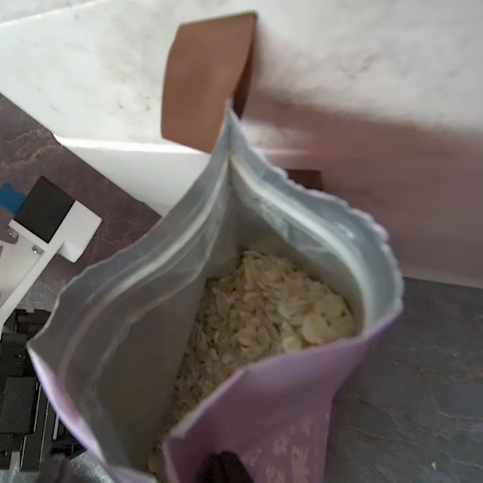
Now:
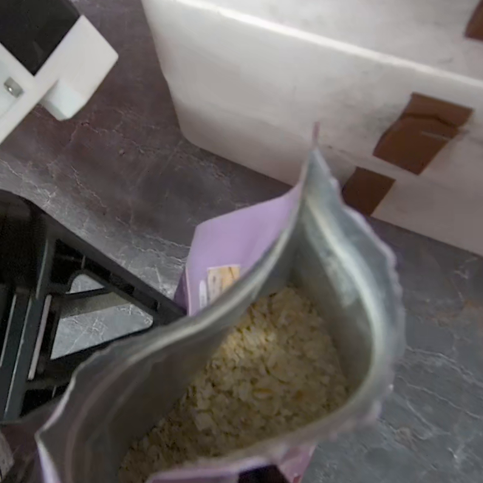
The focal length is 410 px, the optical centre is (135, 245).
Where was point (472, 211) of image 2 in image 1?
[439, 252]
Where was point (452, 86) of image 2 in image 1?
[286, 160]
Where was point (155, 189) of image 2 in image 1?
hidden
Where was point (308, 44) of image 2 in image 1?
[173, 154]
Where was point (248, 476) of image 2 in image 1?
on the gripper
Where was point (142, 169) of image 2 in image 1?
hidden
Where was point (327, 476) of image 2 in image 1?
out of view
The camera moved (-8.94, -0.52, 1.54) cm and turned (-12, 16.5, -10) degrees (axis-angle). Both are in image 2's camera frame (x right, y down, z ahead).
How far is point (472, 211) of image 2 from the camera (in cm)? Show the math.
Same point in image 1: (439, 252)
Lens distortion: small
Corrected for the turn = (439, 252) rotated by (12, -16.5, 10) degrees = (288, 207)
Disparity in x = 288 - 472 = -184 px
Pixels from centre = 288 - 135 = 153 px
Depth = (focal length * move right - pixels from centre * move ahead) / disparity = (410 * (-8.94) - 153 * 1.54) / (-184) = (-3665.4 - 235.62) / (-184) = -3901.02 / (-184) = 21.2 cm
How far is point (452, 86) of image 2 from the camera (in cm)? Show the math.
Same point in image 1: (286, 160)
Lens distortion: small, but non-square pixels can throw off triangulation
Depth ≈ 13.9 cm
